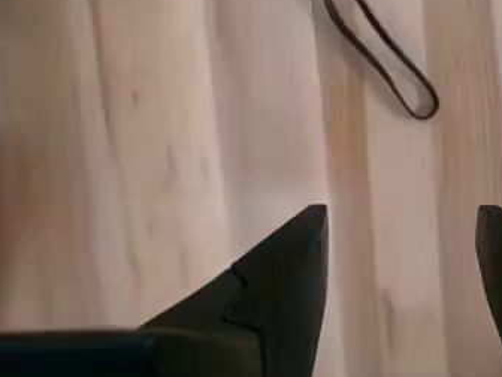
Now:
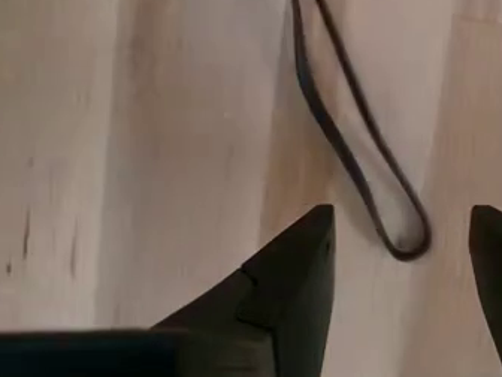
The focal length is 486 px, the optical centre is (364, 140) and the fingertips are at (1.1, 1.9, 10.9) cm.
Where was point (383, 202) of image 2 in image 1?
[402, 86]
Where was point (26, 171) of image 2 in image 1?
[164, 121]
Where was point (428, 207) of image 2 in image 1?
[432, 83]
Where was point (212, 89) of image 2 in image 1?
[274, 36]
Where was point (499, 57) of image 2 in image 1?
out of view
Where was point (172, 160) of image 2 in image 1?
[257, 92]
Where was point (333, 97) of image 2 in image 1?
[353, 19]
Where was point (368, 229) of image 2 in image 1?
[396, 107]
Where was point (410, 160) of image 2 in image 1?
[413, 54]
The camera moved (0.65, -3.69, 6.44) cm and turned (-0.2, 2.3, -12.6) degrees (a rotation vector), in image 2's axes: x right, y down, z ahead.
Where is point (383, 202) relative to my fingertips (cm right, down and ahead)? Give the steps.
Same point in image 1: (402, 86)
Lens distortion: small
Without the rotation = (402, 86) rotated by (0.2, -2.3, 12.6) degrees = (394, 92)
Parallax in y = 92 - 202 = -110 px
Pixels from centre = 92 - 140 = -48 px
Depth = (focal length * move down - pixels from centre * move ahead) / parallax = (486 * (-3.69) - (-48) * 6.44) / (-110) = (-1793.34 - (-309.12)) / (-110) = -1484.22 / (-110) = 13.5 cm
Right of the camera = (x - centre x) * depth / focal length = (383 - 364) * 13.5 / 486 = 0.5 cm
Down from the camera = (y - centre y) * depth / focal length = (202 - 140) * 13.5 / 486 = 1.7 cm
Offset = (right, down, depth) - fingertips = (0.5, 1.7, 13.5) - (1.1, 1.9, 10.9) = (-0.6, -0.2, 2.6) cm
Between the fingers? no
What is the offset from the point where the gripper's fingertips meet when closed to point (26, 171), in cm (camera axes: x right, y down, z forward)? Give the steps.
Same point in image 1: (164, 121)
Lens distortion: small
Without the rotation = (164, 121) rotated by (0.2, -2.3, 12.6) degrees = (150, 73)
Parallax in x = 150 - 26 = 124 px
Pixels from centre = 150 - 364 = -214 px
Depth = (focal length * move right - pixels from centre * move ahead) / parallax = (486 * 0.65 - (-214) * 6.44) / 124 = (315.9 - (-1378.16)) / 124 = 1694.06 / 124 = 13.7 cm
Right of the camera: about -9.7 cm
Down from the camera: about 0.9 cm
Offset = (right, down, depth) - fingertips = (-9.7, 0.9, 13.7) - (1.1, 1.9, 10.9) = (-10.8, -1.0, 2.8) cm
Between the fingers? no
